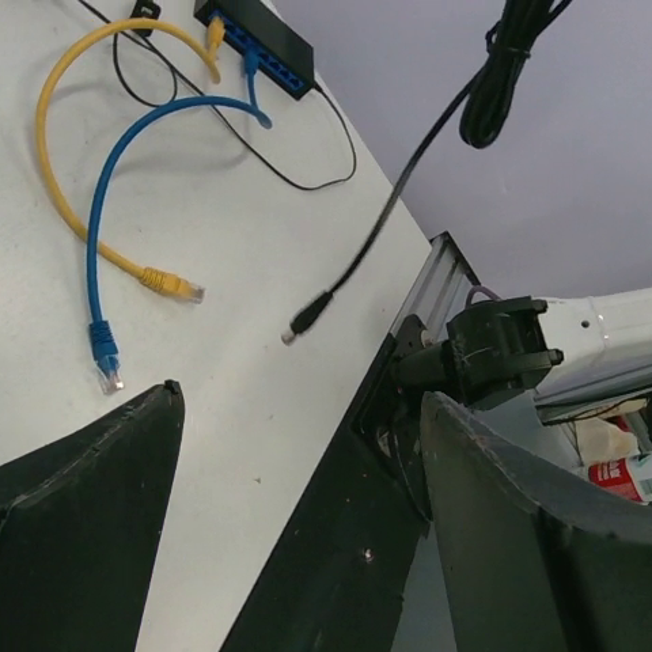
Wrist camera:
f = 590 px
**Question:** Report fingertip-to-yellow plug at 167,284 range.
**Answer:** 26.9 centimetres

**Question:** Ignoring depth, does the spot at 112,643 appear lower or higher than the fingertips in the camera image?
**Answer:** lower

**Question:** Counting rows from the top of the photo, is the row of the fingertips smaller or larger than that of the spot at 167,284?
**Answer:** larger

